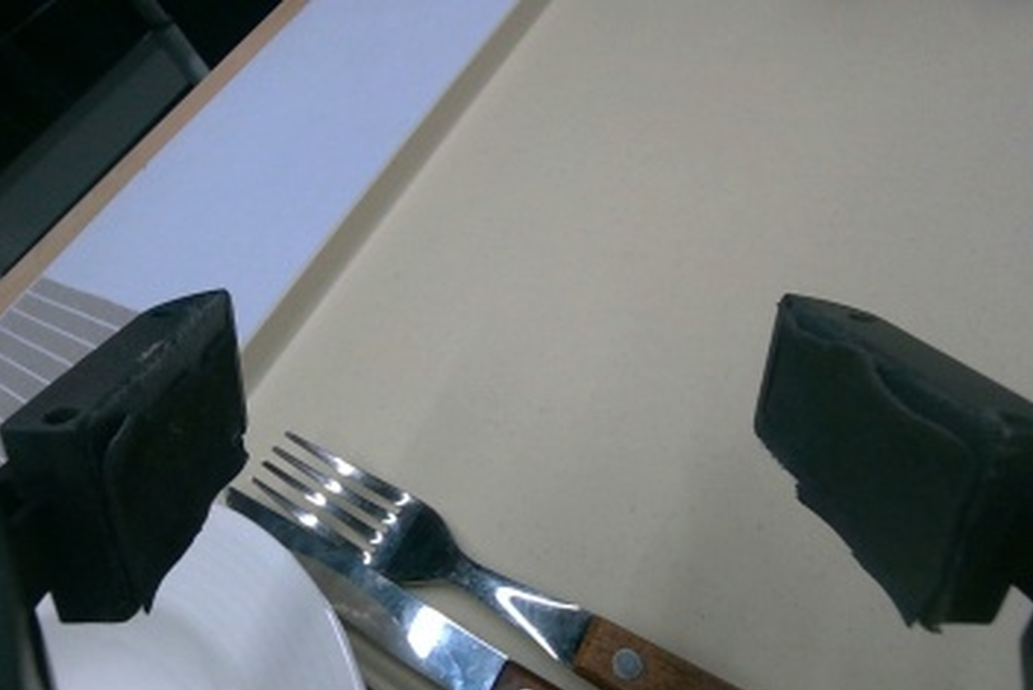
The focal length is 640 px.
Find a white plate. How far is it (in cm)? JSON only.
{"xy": [239, 638], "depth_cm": 15.1}
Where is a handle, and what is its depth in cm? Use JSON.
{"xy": [623, 665], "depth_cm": 13.1}
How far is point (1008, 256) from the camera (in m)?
0.161
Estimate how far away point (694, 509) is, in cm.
15.5
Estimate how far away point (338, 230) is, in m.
0.263
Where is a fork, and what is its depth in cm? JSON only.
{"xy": [368, 518], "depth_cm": 18.7}
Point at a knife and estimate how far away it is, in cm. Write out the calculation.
Position in the image: (421, 638)
Endpoints: (373, 640), (405, 591)
Size in pixels = √((405 - 373)² + (640 - 591)²) = 59 px
Actual size ≈ 1.5 cm
Distance from the camera = focal length · actual size / size in pixels = 640 · 1.5 / 59 = 16.3 cm
